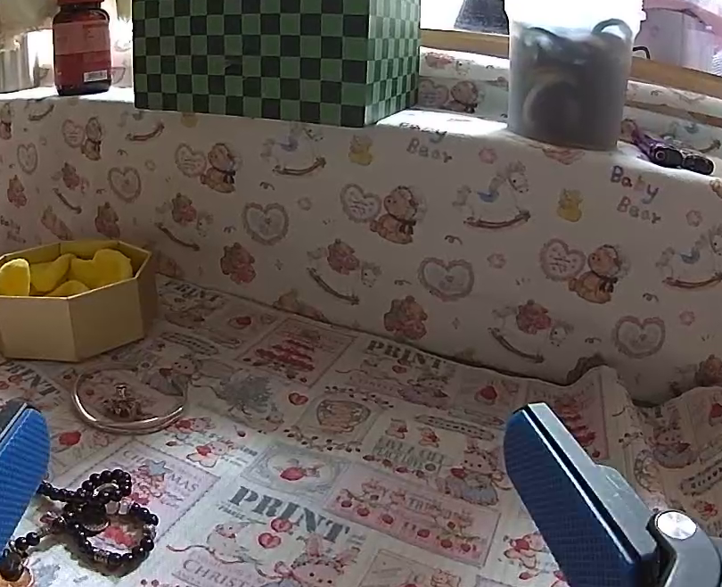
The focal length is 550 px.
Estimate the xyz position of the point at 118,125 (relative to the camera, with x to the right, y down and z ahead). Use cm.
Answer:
(-19.2, -13.4, 39.2)

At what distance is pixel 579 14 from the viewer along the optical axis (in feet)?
0.906

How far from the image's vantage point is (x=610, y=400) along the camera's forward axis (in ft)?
0.961

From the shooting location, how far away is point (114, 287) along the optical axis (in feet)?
0.995

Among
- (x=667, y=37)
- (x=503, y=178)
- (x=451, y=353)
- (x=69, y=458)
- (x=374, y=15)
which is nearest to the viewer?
(x=69, y=458)

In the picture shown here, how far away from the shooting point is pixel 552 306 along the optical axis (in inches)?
13.11

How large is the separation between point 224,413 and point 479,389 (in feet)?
0.515

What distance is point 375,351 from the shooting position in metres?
0.369

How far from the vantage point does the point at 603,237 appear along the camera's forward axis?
0.307m

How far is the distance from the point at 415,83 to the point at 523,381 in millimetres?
236

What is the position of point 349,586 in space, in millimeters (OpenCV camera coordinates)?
(-1, 113, 190)

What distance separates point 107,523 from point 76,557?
22 mm

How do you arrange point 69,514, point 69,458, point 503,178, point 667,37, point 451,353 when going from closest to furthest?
point 69,514 < point 69,458 < point 503,178 < point 451,353 < point 667,37

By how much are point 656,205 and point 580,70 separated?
0.300 ft

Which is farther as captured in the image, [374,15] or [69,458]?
[374,15]

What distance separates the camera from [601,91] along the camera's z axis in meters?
0.297

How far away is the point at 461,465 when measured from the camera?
10.27 inches

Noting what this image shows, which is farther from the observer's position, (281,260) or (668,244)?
(281,260)

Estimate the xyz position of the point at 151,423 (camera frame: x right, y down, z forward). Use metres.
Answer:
(-0.107, 0.069, 0.264)

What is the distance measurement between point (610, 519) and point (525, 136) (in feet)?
0.963

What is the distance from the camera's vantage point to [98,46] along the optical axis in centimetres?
41.9

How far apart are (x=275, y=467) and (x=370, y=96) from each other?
210 mm
